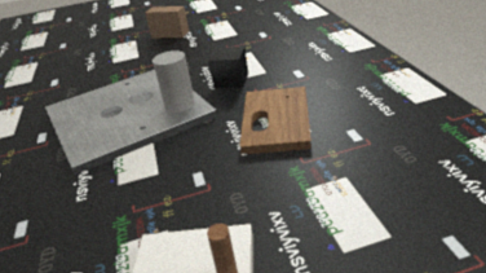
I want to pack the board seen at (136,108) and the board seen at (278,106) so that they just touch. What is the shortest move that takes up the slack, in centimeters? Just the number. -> 3
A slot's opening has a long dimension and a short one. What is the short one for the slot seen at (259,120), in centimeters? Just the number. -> 2
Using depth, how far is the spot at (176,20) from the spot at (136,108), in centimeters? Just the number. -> 26
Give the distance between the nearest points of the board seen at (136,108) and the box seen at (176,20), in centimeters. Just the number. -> 14
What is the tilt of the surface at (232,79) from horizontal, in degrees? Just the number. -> 90
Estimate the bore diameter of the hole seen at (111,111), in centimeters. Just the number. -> 3
